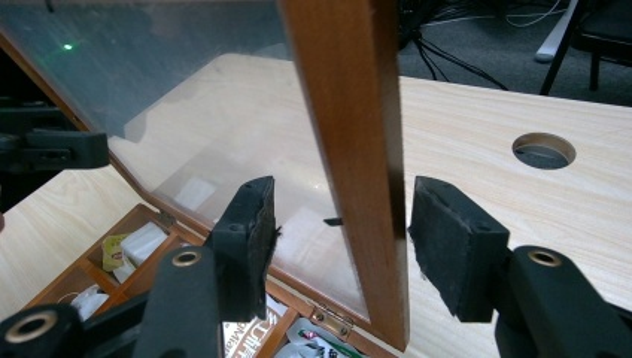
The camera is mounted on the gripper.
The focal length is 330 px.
Judge whether point x=433, y=243 lies more than 20 cm away from the camera. Return a boolean.
False
I'd like to know which is nearer the camera: point x=452, y=100 or point x=553, y=15.
Point x=452, y=100.
Find the distance between point x=84, y=197 and the camera.
41.5 cm.
What's farther from the viewpoint: point x=620, y=246 or point x=464, y=316?
Point x=620, y=246.
I want to know how far point x=613, y=240 is from the camera.
23.2 cm.
Please estimate how far point x=620, y=246 lies from point x=553, y=15.
190.3 cm.
